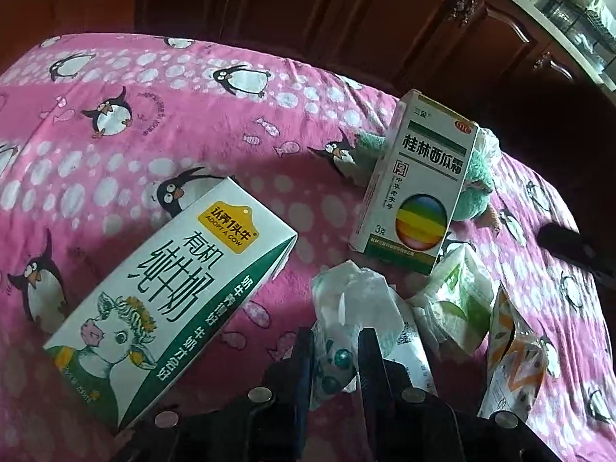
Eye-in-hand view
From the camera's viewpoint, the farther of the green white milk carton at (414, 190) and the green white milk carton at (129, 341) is the green white milk carton at (414, 190).
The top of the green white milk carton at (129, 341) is four centimetres above the table.
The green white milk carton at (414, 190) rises eight centimetres from the table.
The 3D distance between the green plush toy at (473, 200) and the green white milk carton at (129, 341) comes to twenty-three centimetres.
